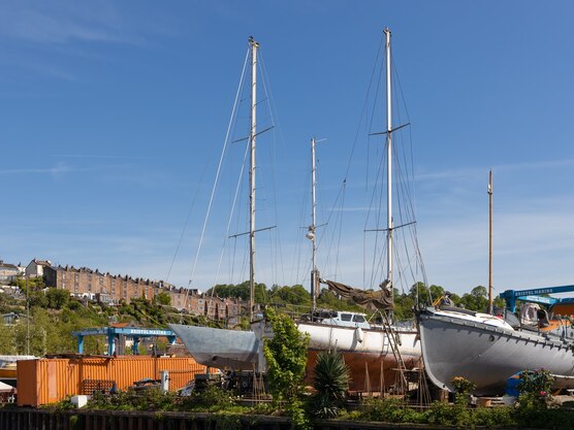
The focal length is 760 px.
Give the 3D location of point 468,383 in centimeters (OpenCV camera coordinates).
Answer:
(645, 599, 2719)

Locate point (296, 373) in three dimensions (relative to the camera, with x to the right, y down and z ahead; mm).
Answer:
(393, 6389, 30644)

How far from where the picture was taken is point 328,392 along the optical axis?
92.9 feet

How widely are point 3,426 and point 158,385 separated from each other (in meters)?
8.08

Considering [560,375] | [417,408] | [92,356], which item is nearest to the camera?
[417,408]

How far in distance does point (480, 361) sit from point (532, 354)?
2.47 meters

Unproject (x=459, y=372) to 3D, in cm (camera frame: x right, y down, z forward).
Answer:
(676, 618, 2987)

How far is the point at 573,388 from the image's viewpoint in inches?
1267

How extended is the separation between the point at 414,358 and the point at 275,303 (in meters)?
7.42

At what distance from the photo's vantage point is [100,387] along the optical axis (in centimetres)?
3830

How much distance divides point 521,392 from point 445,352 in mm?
4069

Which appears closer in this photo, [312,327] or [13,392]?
[312,327]

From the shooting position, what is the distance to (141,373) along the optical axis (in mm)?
41967

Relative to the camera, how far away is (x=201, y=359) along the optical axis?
118 ft

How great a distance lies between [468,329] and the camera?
29699mm

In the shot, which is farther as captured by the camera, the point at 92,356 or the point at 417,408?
the point at 92,356

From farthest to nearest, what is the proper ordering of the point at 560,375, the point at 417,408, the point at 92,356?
the point at 92,356 > the point at 560,375 > the point at 417,408

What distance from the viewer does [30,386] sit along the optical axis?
3702cm

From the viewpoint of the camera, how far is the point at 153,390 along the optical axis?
34.0m

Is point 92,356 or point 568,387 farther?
point 92,356

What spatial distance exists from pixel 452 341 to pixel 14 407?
22156 millimetres

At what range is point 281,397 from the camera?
1171 inches

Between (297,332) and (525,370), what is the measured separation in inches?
359
